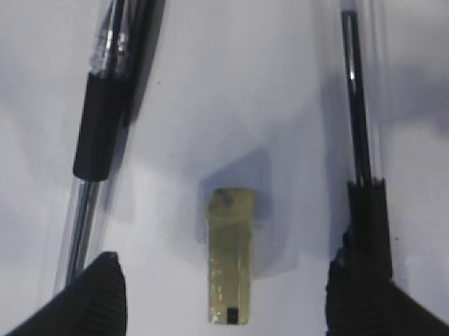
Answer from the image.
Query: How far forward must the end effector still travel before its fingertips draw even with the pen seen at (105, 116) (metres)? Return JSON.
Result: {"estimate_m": 0.025}
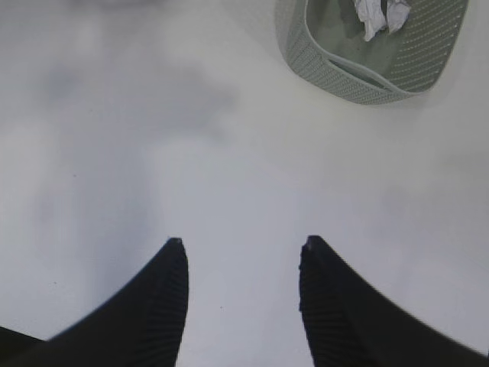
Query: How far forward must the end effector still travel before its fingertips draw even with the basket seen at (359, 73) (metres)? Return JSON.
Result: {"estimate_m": 0.255}
